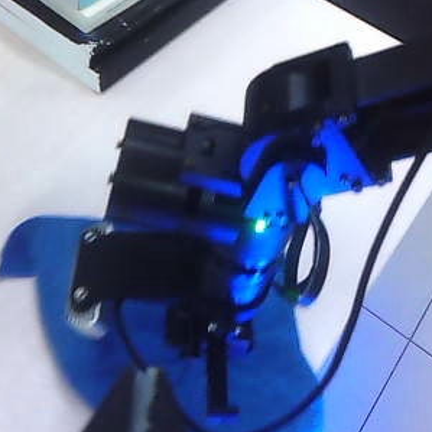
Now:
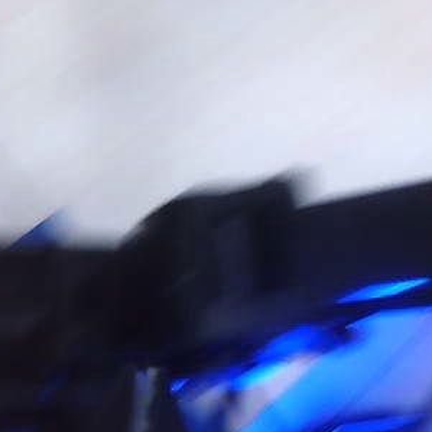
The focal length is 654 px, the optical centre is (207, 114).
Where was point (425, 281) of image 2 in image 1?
moved
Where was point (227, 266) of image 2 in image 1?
moved
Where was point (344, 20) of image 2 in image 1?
hidden
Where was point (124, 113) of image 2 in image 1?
[0, 301]
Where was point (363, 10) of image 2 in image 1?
hidden
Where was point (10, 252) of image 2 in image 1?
moved
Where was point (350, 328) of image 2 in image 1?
moved
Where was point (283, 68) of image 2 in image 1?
hidden
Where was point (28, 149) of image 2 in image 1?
out of view
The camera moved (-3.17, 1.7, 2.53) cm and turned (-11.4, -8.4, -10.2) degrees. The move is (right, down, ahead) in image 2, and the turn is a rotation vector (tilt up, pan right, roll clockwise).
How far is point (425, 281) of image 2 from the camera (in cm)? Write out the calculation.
Match in image 1: it moved, so can't triangulate
Depth by eye ≈ 18.9 cm
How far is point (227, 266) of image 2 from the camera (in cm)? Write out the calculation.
Match in image 1: it moved, so can't triangulate
Depth by eye ≈ 20.7 cm
